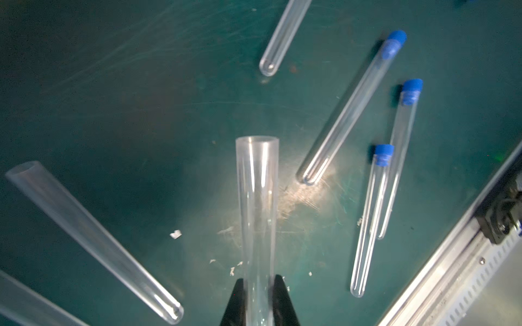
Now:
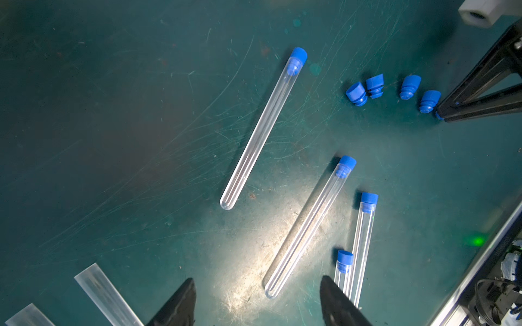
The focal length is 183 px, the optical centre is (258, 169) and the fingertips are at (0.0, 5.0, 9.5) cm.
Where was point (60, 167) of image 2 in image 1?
out of view
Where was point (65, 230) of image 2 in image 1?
[72, 76]
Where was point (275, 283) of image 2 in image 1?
[313, 174]
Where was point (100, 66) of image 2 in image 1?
out of view
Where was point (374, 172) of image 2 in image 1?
[417, 64]
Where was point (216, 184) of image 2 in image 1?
[254, 46]
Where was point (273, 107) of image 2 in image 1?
out of view
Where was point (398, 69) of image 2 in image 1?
out of view
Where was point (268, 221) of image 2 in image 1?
[308, 102]
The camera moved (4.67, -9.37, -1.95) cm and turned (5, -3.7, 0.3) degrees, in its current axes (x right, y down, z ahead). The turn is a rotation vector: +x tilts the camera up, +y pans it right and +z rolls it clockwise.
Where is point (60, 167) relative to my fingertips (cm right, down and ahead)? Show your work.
Match in image 1: out of view, so can't triangulate
Estimated depth ≈ 14.9 cm
Right of the camera = (x − centre x) × depth / focal length = (60 − 258) × 14.9 / 183 = -16.1 cm
Down from the camera = (y − centre y) × depth / focal length = (167 − 169) × 14.9 / 183 = -0.2 cm
From the fingertips = (right, down, depth) − fingertips = (-16.1, -0.2, 14.9) − (0.0, 5.0, 9.5) = (-16.1, -5.2, 5.4) cm
If I closed now, would that point be between the fingertips? no
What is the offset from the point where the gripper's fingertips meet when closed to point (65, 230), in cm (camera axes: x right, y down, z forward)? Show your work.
Match in image 1: (72, 76)
Lens distortion: small
Corrected for the turn = (72, 76) rotated by (-5, 3.7, -0.3) degrees = (100, 101)
Shift in y = 101 − 230 = -129 px
Pixels from centre = 101 − 169 = -68 px
Depth = (focal length × move down − pixels from centre × move ahead) / shift = (183 × (-9.37) − (-68) × (-1.95)) / (-129) = (-1714.71 − 132.6) / (-129) = -1847.31 / (-129) = 14.3 cm
Right of the camera ≈ -15.2 cm
Down from the camera ≈ 4.5 cm
From the fingertips = (right, down, depth) − fingertips = (-15.2, 4.5, 14.3) − (0.0, 5.0, 9.5) = (-15.2, -0.5, 4.8) cm
If I closed now, would that point be between the fingertips? no
